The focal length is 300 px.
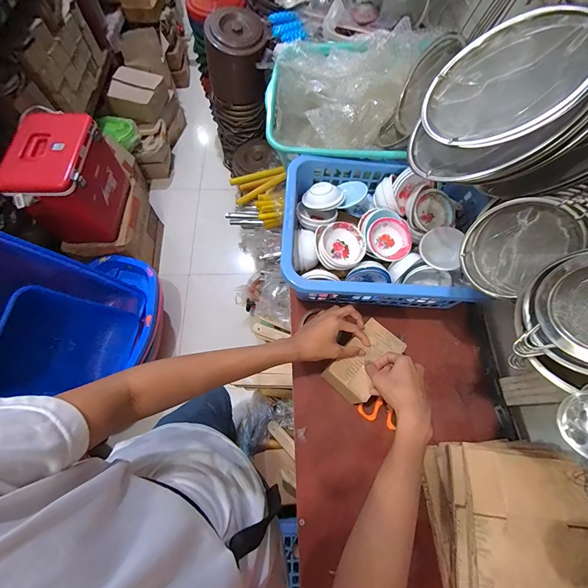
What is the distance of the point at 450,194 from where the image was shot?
0.69 meters

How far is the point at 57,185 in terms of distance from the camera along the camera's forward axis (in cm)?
96.5

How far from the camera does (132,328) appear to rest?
1189mm

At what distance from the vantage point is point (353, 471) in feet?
1.71

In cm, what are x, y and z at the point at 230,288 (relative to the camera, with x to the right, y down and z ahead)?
(-33.5, -2.9, 154.7)

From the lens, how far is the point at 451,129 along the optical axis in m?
0.35

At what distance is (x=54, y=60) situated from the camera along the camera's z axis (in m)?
1.26

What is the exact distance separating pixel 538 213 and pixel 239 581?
0.53m

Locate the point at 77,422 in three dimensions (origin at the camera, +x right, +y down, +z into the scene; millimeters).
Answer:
(-213, 126, 291)

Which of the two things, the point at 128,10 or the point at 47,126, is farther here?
the point at 128,10

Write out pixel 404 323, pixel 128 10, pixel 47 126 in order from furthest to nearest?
pixel 128 10
pixel 47 126
pixel 404 323

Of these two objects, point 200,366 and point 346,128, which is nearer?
point 200,366

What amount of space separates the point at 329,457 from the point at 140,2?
2.75m

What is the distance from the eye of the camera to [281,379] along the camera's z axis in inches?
36.01

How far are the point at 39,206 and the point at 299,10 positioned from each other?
1.10 m

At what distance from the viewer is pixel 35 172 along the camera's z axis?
977 millimetres

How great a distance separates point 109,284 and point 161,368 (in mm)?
993

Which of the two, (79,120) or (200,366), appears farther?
(79,120)

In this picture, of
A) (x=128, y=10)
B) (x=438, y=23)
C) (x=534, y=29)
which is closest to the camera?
(x=534, y=29)

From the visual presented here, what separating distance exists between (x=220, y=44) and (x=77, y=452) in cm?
135.0

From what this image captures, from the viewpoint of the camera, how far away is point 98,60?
1537 millimetres

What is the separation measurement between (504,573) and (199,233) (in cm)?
225.4

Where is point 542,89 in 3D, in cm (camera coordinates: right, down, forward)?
(25.7, -21.2, 30.6)
